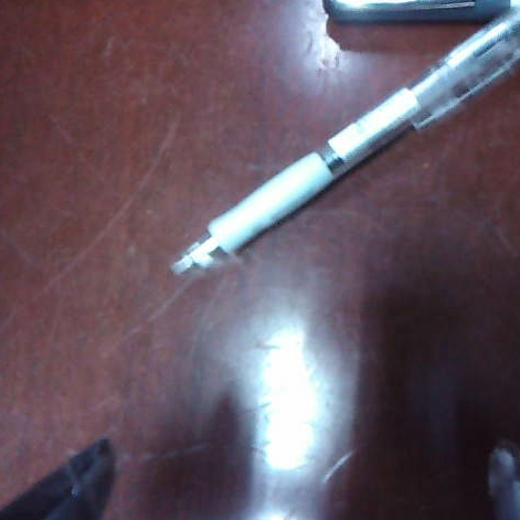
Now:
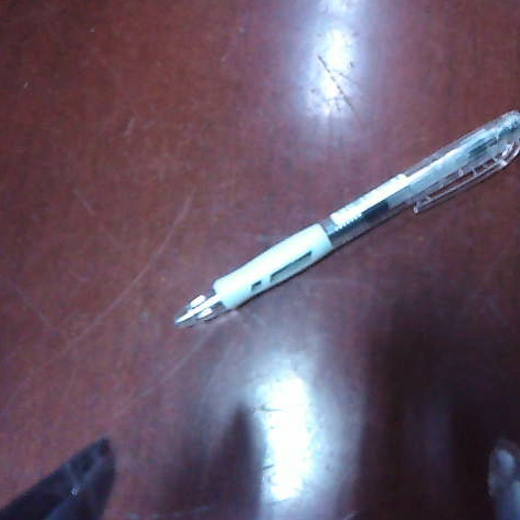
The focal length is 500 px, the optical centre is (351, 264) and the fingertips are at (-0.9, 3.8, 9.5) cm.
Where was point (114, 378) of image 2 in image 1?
[100, 315]
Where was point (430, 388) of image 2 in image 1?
[433, 323]
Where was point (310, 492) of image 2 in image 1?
[310, 430]
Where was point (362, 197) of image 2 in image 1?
[362, 118]
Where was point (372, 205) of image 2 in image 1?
[373, 128]
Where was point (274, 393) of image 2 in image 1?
[270, 330]
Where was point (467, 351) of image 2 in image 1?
[474, 285]
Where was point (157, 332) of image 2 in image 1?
[144, 268]
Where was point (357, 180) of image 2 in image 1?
[356, 102]
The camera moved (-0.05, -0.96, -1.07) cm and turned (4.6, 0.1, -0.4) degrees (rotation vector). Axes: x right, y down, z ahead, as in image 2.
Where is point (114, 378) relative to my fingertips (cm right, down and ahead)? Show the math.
In image 1: (100, 315)
Lens distortion: small
Corrected for the turn = (100, 315) rotated by (-4.6, -0.1, 0.4) degrees = (96, 354)
Disparity in y = 354 - 378 = -24 px
Pixels from centre = 354 - 264 = 90 px
Depth = (focal length * move down - pixels from centre * move ahead) / disparity = (500 * (-0.96) - 90 * (-1.07)) / (-24) = (-480 - (-96.3)) / (-24) = -383.7 / (-24) = 16.0 cm
Right of the camera = (x - centre x) * depth / focal length = (114 - 351) * 16.0 / 500 = -7.6 cm
Down from the camera = (y - centre y) * depth / focal length = (378 - 264) * 16.0 / 500 = 3.6 cm
From the fingertips = (right, down, depth) - fingertips = (-7.6, 3.6, 16.0) - (-0.9, 3.8, 9.5) = (-6.7, -0.2, 6.5) cm
Between the fingers? no
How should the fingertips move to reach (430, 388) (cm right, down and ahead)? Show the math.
In image 1: (433, 323)
Lens distortion: small
Corrected for the turn = (433, 323) rotated by (-4.6, -0.1, 0.4) degrees = (433, 365)
Disparity in y = 365 - 388 = -23 px
Pixels from centre = 365 - 264 = 101 px
Depth = (focal length * move down - pixels from centre * move ahead) / disparity = (500 * (-0.96) - 101 * (-1.07)) / (-23) = (-480 - (-108.07)) / (-23) = -371.93 / (-23) = 16.2 cm
Right of the camera = (x - centre x) * depth / focal length = (430 - 351) * 16.2 / 500 = 2.6 cm
Down from the camera = (y - centre y) * depth / focal length = (388 - 264) * 16.2 / 500 = 4.0 cm
From the fingertips = (right, down, depth) - fingertips = (2.6, 4.0, 16.2) - (-0.9, 3.8, 9.5) = (3.5, 0.2, 6.7) cm
Between the fingers? no
